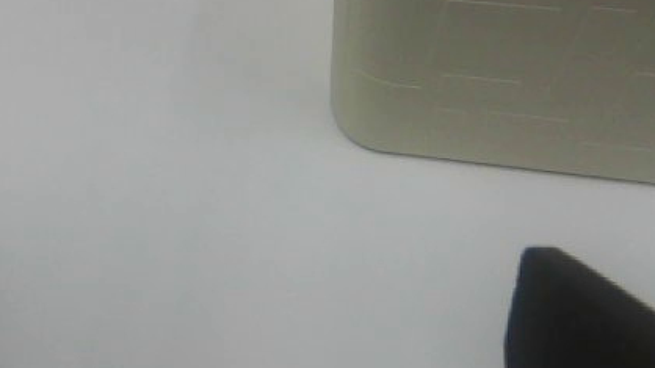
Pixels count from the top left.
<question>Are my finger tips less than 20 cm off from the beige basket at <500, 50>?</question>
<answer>no</answer>
